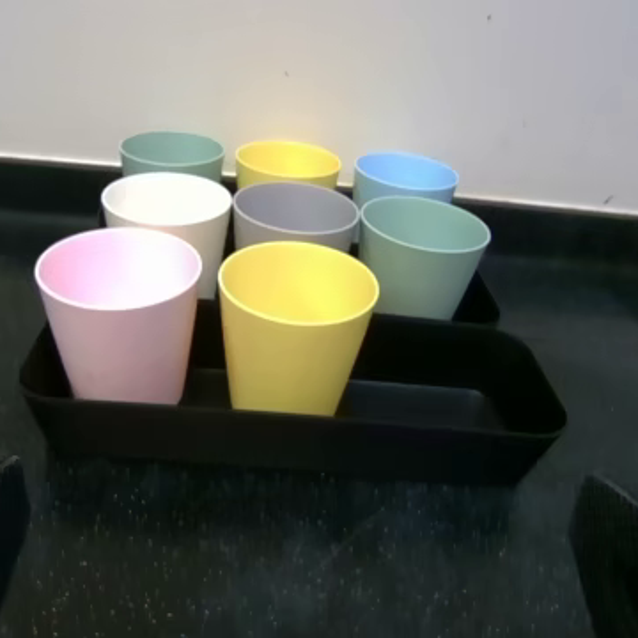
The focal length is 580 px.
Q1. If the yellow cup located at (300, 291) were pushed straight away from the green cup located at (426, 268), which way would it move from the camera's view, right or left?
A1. left

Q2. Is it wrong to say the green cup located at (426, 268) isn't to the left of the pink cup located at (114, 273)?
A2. no

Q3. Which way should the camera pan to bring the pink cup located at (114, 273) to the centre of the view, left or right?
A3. left

